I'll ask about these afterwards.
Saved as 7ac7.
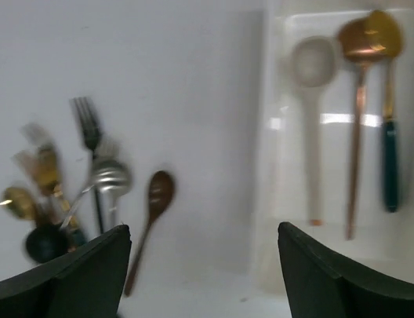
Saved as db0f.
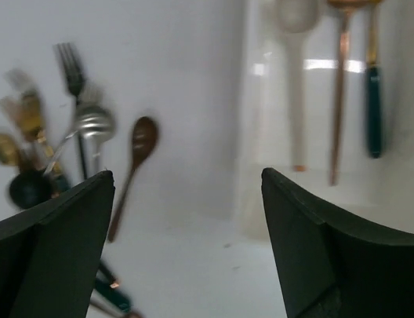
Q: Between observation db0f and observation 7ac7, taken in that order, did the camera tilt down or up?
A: Up
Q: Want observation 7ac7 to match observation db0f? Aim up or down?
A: Down
